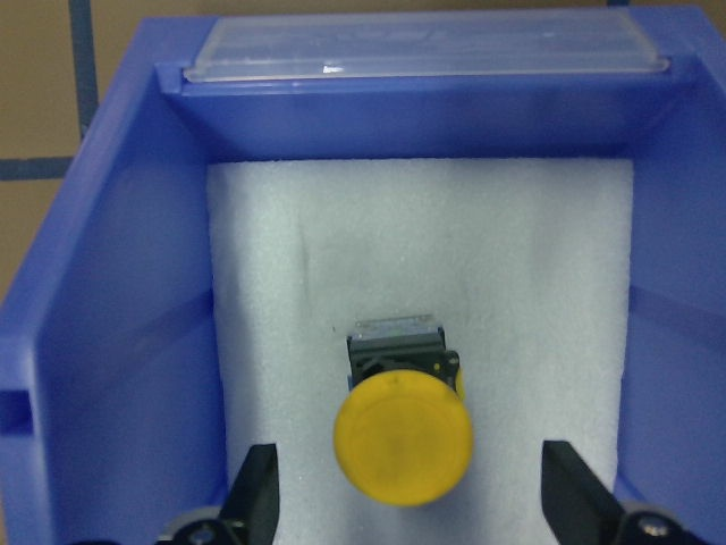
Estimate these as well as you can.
So is the surface at <403, 82> further from the camera than 3.3 in, would you say? Write 1 for yes and 0 for no.
1
What's the camera's distance to the surface at <492, 500> in inches?
9.0
Which is nearer to the camera, would you say: the surface at <22, 500> or the surface at <58, 63>?
surface at <22, 500>
